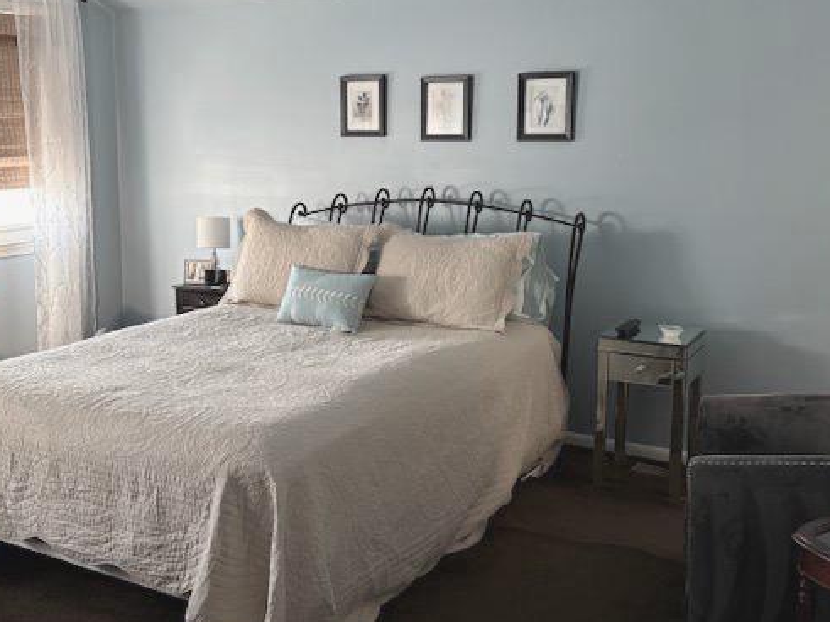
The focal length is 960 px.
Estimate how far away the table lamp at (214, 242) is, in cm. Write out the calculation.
Endpoints: (213, 215), (213, 284)
Real size ≈ 36.9 cm
Size in pixels = 284 − 215 = 69 px
Depth = focal length × real size ÷ size in pixels = 960 × 36.9 ÷ 69 = 513.4 cm
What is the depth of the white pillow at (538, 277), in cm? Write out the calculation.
Endpoints: (534, 232), (536, 321)
Real size ≈ 38.7 cm
Size in pixels = √((536 − 534)² + (321 − 232)²) = 89 px
Depth = focal length × real size ÷ size in pixels = 960 × 38.7 ÷ 89 = 417.4 cm
